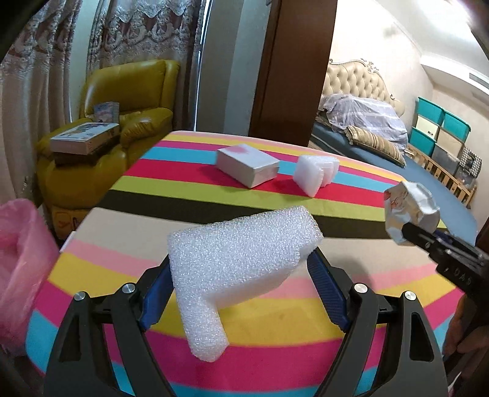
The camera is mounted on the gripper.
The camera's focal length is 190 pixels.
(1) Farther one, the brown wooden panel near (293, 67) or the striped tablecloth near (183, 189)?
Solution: The brown wooden panel
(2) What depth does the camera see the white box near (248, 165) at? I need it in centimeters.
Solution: Around 27.8cm
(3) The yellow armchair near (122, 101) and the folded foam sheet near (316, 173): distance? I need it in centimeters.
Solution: Around 143.8cm
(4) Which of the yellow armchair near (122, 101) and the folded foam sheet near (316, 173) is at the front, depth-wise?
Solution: The folded foam sheet
